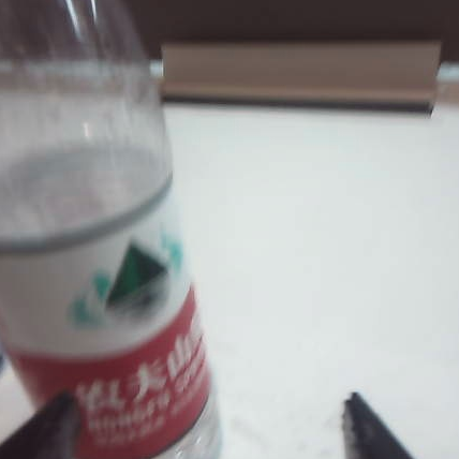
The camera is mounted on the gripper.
- In the direction the gripper is pointing, how far off is the bottle at pixel [43, 249]?
- 3.2 centimetres
- Looking at the gripper, is the bottle at pixel [43, 249] off to its left or its right?
- left
- Using the camera on my hand, how far up or down is the bottle at pixel [43, 249] from where I point?
- up 1.5 centimetres
